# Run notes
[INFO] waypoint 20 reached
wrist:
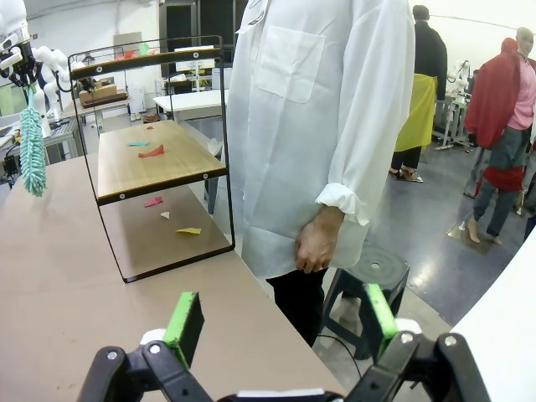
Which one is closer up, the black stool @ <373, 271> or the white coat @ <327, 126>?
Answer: Pretty sure it's the white coat.
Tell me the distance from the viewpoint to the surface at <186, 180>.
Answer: Somewhere near 44.5 cm.
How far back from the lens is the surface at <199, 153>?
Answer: Around 52.3 cm.
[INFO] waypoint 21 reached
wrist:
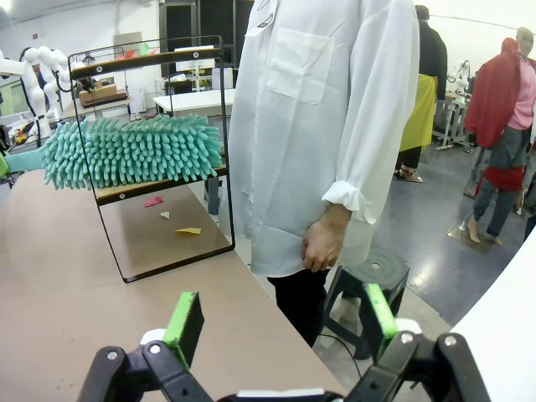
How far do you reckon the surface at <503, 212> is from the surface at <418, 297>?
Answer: It's about 100.5 cm.
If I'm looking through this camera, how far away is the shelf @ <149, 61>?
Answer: It's about 33.7 cm away.
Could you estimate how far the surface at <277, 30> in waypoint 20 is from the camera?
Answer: It's 51.1 cm away.
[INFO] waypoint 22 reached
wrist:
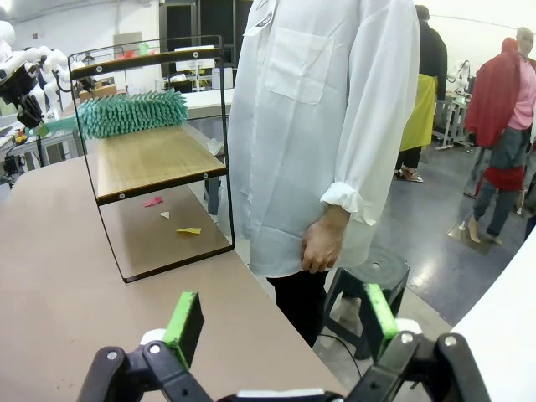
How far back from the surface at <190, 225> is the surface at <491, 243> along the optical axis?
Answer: Something like 122.4 cm.
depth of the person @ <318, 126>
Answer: That's 55.8 cm.
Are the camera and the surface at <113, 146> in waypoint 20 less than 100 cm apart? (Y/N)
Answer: Y
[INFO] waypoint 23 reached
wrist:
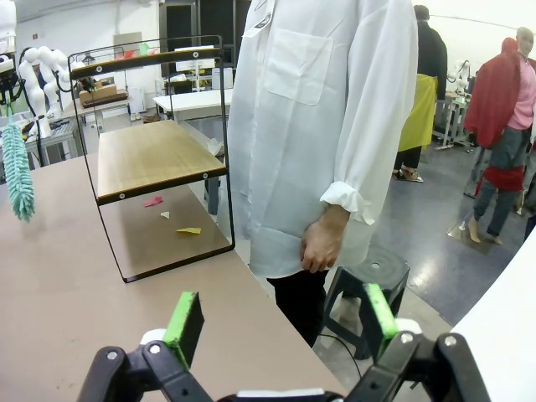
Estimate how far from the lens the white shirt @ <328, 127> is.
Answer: It's 55.7 cm away.
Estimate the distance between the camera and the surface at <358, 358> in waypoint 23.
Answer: Estimated at 118.2 cm.
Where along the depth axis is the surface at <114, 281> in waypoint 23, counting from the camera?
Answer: It's 46.4 cm away.
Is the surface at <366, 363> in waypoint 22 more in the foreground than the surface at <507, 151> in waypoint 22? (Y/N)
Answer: Y
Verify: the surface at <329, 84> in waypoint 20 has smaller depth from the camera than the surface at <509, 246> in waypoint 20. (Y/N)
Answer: Y
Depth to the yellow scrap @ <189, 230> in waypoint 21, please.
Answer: I'd estimate 59.7 cm.
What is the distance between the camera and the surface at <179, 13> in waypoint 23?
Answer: Roughly 551.9 cm from the viewpoint.
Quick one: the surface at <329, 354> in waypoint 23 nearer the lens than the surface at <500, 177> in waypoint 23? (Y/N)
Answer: Y
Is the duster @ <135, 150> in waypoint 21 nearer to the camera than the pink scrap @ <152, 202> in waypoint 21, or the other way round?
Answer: The duster, by the look of it.
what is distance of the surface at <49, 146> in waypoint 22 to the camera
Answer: I'd say 205.7 cm.
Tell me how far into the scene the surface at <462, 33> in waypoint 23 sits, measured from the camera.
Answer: About 382.7 cm.
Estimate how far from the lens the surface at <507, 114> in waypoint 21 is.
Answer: The surface at <507, 114> in waypoint 21 sits about 141.5 cm away.
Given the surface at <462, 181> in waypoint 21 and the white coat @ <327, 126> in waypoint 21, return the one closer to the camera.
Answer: The white coat @ <327, 126> in waypoint 21, it seems.
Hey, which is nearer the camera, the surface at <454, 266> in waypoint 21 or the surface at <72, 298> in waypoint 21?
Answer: Closer: the surface at <72, 298> in waypoint 21
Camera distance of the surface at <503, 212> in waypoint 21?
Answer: Somewhere near 170.2 cm.
